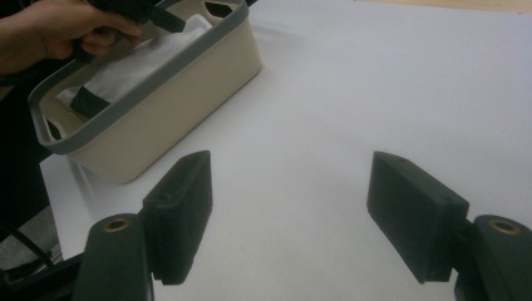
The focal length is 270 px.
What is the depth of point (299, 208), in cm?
22.7
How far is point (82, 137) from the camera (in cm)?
25.2
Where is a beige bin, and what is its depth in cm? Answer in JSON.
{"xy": [117, 142], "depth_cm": 27.7}
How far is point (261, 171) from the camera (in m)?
0.266
